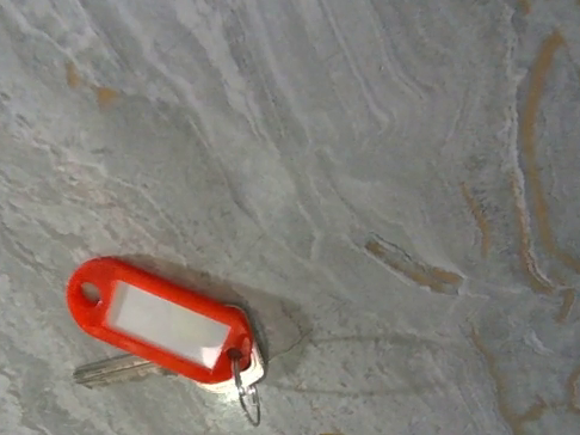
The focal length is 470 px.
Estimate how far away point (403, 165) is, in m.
0.097
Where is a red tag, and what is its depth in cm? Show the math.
Pixel: (149, 317)
Edges: (68, 283), (248, 357)
Span in pixels = √((248 − 68)² + (357 − 283)²) = 195 px
True span ≈ 4.9 cm
Distance from the camera = focal length × true span ÷ span in pixels = 470 × 4.9 ÷ 195 = 11.8 cm
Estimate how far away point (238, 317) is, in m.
0.114
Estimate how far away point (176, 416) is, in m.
0.132
